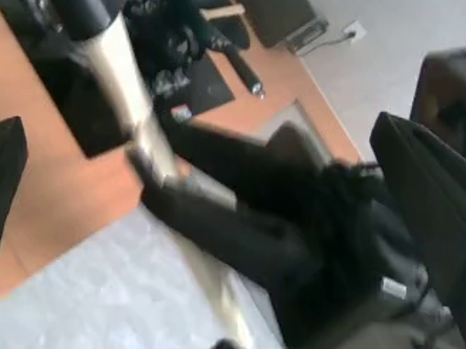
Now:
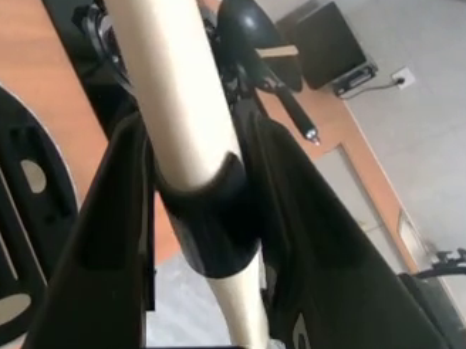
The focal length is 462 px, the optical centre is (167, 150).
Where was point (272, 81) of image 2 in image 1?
[218, 40]
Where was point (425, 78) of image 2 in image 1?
[375, 30]
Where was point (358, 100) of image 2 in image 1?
[313, 55]
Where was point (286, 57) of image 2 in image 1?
[233, 16]
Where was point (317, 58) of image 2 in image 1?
[268, 17]
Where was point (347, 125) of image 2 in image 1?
[304, 82]
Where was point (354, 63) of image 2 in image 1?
[305, 19]
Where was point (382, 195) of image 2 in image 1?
[340, 146]
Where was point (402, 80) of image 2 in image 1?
[353, 33]
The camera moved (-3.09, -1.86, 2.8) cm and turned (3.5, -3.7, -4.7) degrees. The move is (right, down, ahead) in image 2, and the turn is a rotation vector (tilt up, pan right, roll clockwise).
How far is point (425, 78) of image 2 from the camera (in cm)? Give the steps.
Same point in image 1: (375, 30)
Lens distortion: small
Without the rotation = (375, 30) rotated by (-3.5, 3.7, 4.7) degrees = (417, 75)
Parallax in x = 417 - 425 = -8 px, too small to triangulate
Depth by eye ≈ 207.5 cm
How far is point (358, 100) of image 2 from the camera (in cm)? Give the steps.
Same point in image 1: (313, 55)
Lens distortion: small
Without the rotation = (313, 55) rotated by (-3.5, 3.7, 4.7) degrees = (351, 96)
Parallax in x = 351 - 358 = -7 px, too small to triangulate
Depth by eye ≈ 221.7 cm
